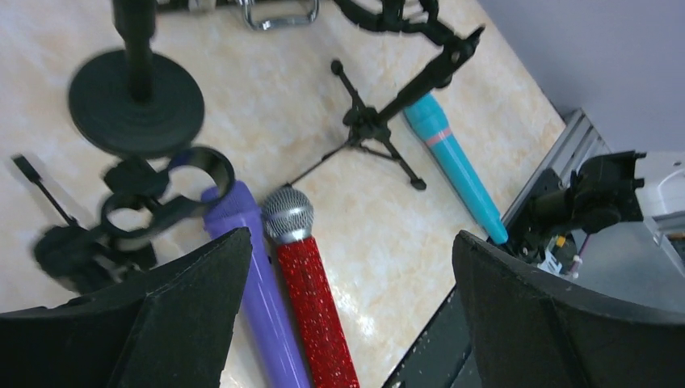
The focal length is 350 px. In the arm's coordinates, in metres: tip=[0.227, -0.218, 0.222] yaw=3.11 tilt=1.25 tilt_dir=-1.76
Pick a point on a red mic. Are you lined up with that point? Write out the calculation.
Red mic: pixel (286, 209)
Where the gripper would land if lowered vertically: (260, 278)
Gap right in the image: about 0.017 m
Gap up in the image: about 0.062 m
Image right, in the arm's axes = (cos(yaw), sin(yaw)) = (cos(3.11), sin(3.11)) = (-1.000, 0.032)
Image up, in the arm's axes = (-sin(yaw), cos(yaw)) = (-0.032, -1.000)
Move = gap right * image right + gap up * image up = 0.017 * (-1.000, 0.032) + 0.062 * (-0.032, -1.000) = (-0.019, -0.061) m
Target = tip + move = (0.227, -0.218) + (-0.019, -0.061) = (0.208, -0.279) m
Distance to move = sqrt((-0.019)^2 + (-0.061)^2) = 0.064 m
Lined up (within 0.02 m)? 0.064 >= 0.02, so no
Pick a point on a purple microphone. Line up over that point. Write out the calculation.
Purple microphone: pixel (236, 213)
Where the gripper would land if lowered vertically: (260, 278)
Gap right in the image: about -0.029 m
Gap up in the image: about 0.047 m
Image right, in the arm's axes = (cos(yaw), sin(yaw)) = (cos(3.11), sin(3.11)) = (-1.000, 0.032)
Image up, in the arm's axes = (-sin(yaw), cos(yaw)) = (-0.032, -1.000)
Move = gap right * image right + gap up * image up = -0.029 * (-1.000, 0.032) + 0.047 * (-0.032, -1.000) = (0.027, -0.048) m
Target = tip + move = (0.227, -0.218) + (0.027, -0.048) = (0.254, -0.266) m
Distance to move = sqrt(0.027^2 + (-0.048)^2) = 0.055 m
Lined up to begin with (within 0.02 m)? 0.055 >= 0.02, so no
